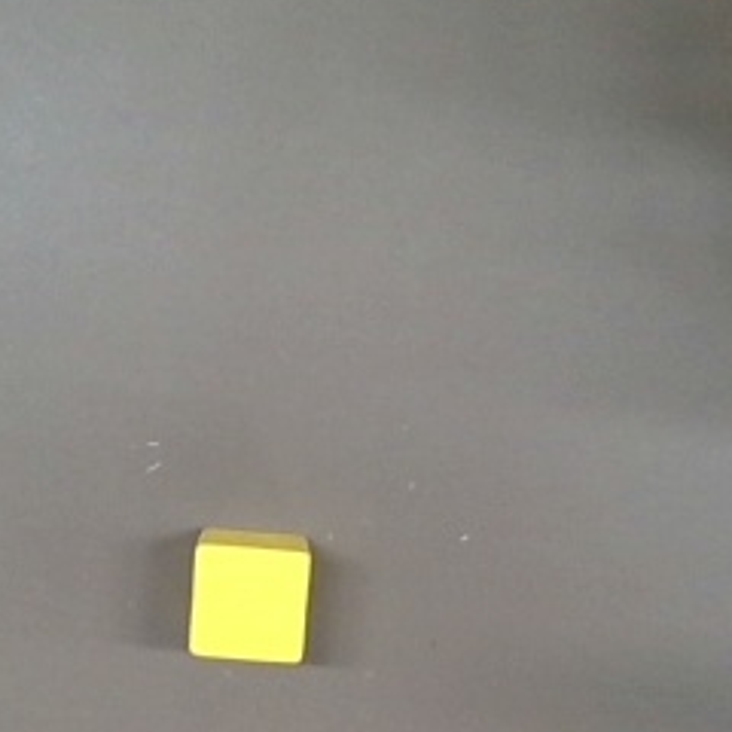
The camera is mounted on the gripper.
Give your best guess for how wide the yellow block @ (251, 577) is. (in m) Round it.
0.05
Checking: how far is the yellow block @ (251, 577) from my camera right now? (in m) Round it.
0.51
